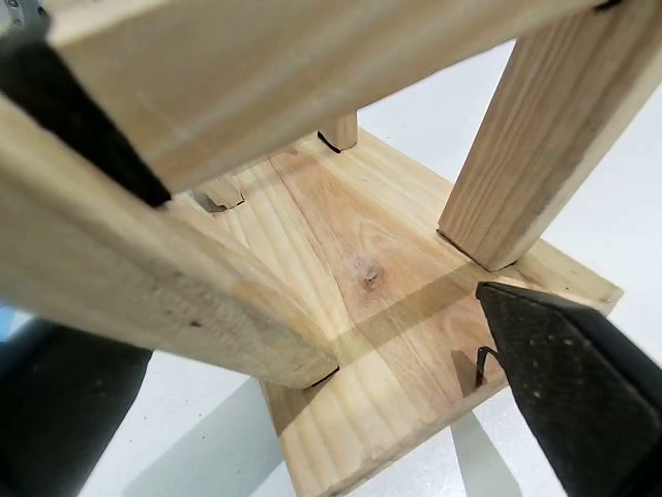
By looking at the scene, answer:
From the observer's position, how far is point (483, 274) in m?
0.141

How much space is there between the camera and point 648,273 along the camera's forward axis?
144 mm

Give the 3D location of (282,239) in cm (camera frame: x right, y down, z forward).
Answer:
(-2.8, -1.6, 18.6)

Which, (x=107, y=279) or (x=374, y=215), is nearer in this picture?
(x=107, y=279)

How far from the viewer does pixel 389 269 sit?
15.4cm

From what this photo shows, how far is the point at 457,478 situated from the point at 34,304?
0.128 metres

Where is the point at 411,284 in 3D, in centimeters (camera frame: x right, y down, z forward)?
(3.8, 0.8, 14.5)

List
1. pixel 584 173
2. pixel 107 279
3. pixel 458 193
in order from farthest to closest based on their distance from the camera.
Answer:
pixel 458 193 → pixel 584 173 → pixel 107 279

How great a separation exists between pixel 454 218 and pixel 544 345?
85mm

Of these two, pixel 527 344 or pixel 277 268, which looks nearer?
pixel 527 344

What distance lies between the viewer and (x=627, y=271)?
0.147m

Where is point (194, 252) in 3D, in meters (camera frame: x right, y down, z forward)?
(-0.025, -0.003, 0.059)

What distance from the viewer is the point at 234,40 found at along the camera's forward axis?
0.144 ft

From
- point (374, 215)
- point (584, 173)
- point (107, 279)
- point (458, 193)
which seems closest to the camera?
point (107, 279)

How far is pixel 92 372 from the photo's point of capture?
7.0 cm

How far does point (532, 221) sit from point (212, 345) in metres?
0.114

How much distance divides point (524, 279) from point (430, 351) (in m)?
0.055

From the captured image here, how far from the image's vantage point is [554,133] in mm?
95

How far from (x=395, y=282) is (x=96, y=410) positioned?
116 mm

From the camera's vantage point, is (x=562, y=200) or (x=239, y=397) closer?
(x=562, y=200)

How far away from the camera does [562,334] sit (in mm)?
67

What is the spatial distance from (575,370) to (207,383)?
143 millimetres

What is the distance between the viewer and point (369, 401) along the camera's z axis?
0.373ft
